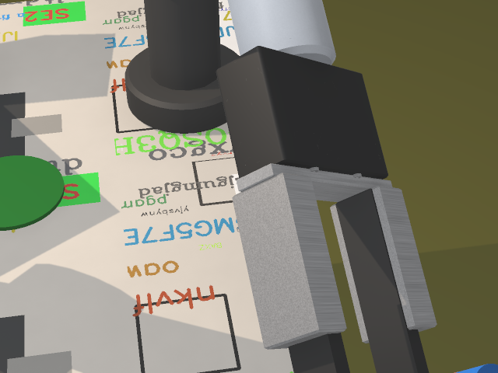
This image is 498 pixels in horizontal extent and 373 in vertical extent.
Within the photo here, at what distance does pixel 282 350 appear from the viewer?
769mm

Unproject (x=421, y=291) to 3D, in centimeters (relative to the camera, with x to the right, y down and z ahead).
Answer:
(8.4, 5.1, 50.3)

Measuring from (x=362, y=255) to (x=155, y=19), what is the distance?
0.463 m

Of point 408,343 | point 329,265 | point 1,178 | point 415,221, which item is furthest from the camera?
point 415,221

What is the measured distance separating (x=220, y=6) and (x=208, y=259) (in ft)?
1.265

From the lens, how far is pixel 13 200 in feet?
2.923

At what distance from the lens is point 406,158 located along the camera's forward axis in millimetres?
1902

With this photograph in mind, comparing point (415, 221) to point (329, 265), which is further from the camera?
point (415, 221)

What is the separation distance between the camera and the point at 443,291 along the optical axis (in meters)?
1.653

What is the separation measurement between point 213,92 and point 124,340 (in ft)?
0.901

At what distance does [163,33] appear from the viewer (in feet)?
3.012

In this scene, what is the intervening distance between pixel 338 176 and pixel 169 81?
1.578 feet

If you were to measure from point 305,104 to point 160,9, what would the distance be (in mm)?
443

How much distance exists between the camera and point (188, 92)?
0.953 metres

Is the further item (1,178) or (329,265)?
(1,178)

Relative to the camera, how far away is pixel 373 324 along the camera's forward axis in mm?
503

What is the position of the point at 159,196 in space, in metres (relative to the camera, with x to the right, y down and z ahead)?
(-0.078, 0.008, 0.899)

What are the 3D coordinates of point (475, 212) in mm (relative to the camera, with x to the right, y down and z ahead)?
(392, 45, 1791)

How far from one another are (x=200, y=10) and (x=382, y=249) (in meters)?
0.454

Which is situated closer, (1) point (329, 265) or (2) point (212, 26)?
(1) point (329, 265)

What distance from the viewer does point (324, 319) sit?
439mm

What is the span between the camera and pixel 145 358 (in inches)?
30.11

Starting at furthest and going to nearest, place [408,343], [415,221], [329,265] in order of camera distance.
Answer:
[415,221]
[408,343]
[329,265]
